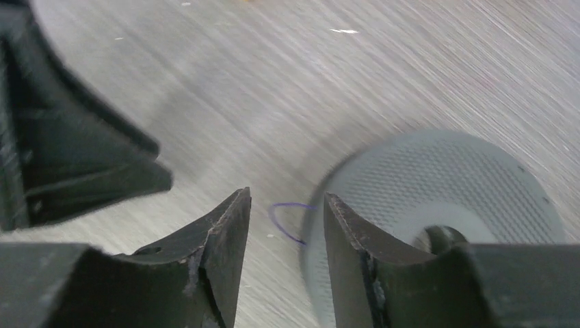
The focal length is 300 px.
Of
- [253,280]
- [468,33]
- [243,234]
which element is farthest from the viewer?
[468,33]

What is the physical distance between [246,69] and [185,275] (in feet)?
0.834

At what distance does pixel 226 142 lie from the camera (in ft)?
0.916

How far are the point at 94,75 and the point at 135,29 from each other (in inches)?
2.32

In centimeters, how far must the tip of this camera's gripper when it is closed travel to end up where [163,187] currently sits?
9.6

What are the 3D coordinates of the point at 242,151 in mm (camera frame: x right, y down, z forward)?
(-46, -13, 279)

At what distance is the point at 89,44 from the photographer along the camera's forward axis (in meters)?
0.280

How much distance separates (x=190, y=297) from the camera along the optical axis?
65 millimetres

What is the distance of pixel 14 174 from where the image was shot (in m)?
0.130

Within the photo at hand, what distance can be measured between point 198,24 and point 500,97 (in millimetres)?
313

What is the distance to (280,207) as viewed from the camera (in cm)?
27.7

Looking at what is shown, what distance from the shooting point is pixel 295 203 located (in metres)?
0.278

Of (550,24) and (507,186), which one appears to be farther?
(550,24)

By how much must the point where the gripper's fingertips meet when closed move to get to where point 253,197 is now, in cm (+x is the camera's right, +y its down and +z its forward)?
(-3.3, 1.4, 12.7)

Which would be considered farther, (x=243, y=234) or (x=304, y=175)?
(x=304, y=175)

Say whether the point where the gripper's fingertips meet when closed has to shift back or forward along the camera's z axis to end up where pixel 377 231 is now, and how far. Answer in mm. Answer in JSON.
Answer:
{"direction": "back", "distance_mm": 56}

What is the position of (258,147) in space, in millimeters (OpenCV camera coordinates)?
(-32, -16, 281)

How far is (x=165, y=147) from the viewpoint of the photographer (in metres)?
0.275

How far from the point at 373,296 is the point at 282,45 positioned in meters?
0.272

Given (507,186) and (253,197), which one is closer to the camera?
(507,186)

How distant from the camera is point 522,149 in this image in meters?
0.297

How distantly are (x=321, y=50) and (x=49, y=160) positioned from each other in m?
0.238

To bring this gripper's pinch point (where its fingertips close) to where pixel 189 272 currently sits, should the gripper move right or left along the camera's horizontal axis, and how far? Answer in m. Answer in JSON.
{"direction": "left", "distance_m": 0.019}

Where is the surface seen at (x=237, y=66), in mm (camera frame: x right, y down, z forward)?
(-52, -95, 286)

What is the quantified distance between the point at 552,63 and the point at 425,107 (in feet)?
0.489

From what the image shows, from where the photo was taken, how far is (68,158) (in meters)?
0.150

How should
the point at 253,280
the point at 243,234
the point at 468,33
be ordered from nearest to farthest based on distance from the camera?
the point at 243,234 < the point at 253,280 < the point at 468,33
